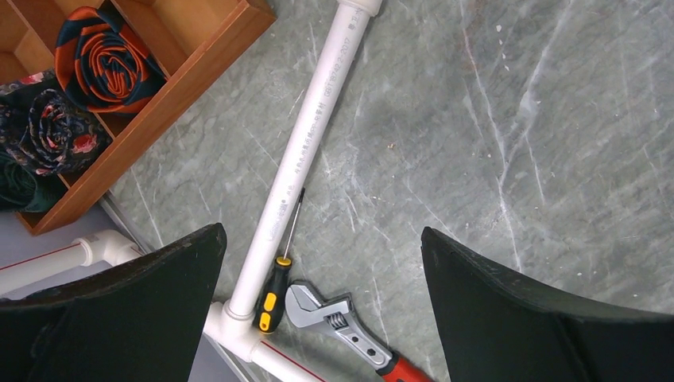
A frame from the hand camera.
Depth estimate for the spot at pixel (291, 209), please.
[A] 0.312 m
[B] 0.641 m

A

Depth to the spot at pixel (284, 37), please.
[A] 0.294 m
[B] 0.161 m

A

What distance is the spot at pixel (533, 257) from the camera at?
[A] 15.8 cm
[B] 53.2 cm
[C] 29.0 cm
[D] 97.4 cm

C

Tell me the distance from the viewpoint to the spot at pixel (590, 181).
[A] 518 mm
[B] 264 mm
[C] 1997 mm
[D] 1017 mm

B

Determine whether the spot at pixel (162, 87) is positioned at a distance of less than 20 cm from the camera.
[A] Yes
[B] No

B

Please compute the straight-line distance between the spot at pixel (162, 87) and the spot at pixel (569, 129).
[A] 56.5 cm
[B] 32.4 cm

B

